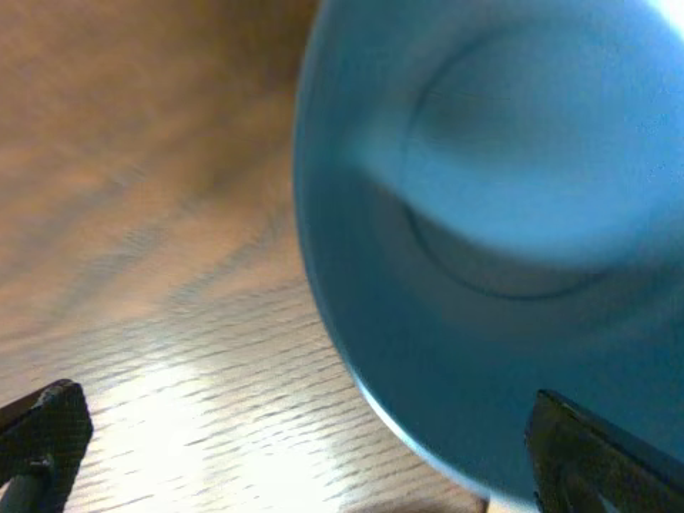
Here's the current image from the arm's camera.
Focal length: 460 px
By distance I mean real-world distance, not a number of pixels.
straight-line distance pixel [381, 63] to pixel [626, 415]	130 mm
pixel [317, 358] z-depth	164 mm
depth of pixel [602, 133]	160 mm
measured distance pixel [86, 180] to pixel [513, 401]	151 mm
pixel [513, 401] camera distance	144 mm
